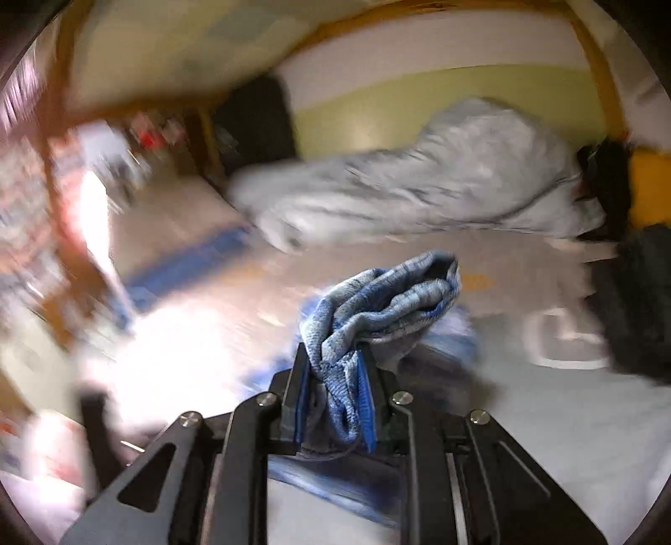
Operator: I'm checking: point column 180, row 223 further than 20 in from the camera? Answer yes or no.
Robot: Yes.
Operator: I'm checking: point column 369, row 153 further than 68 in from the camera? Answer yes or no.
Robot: No.
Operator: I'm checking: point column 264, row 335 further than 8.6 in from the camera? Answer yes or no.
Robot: Yes.
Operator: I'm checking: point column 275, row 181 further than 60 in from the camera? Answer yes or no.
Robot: No.
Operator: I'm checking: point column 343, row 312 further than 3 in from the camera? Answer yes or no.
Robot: Yes.
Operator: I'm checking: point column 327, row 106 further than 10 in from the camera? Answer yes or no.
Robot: Yes.
